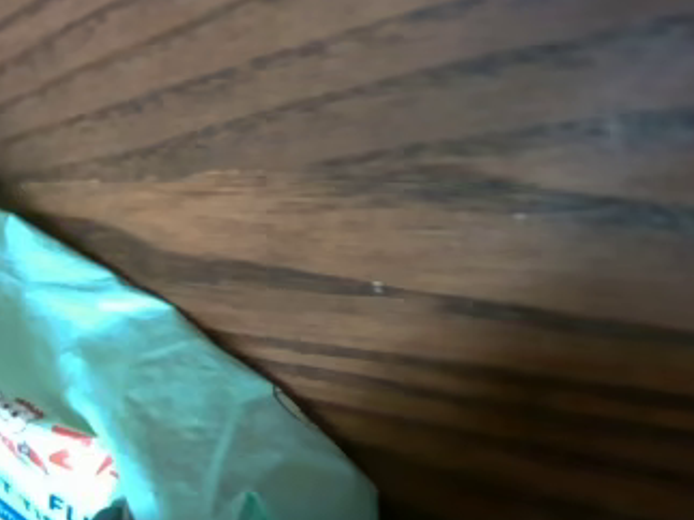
(1) Camera-to-point at (207, 102) range in centimeters?
Solution: approximately 9.2 centimetres
(2) I'd like the distance from the camera to the point at (269, 252). (in centimeters)
Solution: approximately 9.3 centimetres
(3) dist the point at (26, 432) to the point at (514, 314) in centimeters?
Solution: approximately 6.7 centimetres
(4) Give the depth of the point at (514, 314) relative to the camera. (in centimeters)
Solution: approximately 7.8 centimetres
(5) How far is the point at (301, 74) from where the picture was taken in centimeters?
Solution: approximately 8.4 centimetres
(6) How far does the point at (26, 432) lie from the point of view of this shot in centimeters?
Solution: approximately 9.2 centimetres
(7) how far the point at (426, 280) from the point at (248, 445)
(in centimeters)
Solution: approximately 3.0 centimetres
(8) how far away is the point at (426, 280) from the camera in this shot
(in centimeters)
Solution: approximately 8.2 centimetres
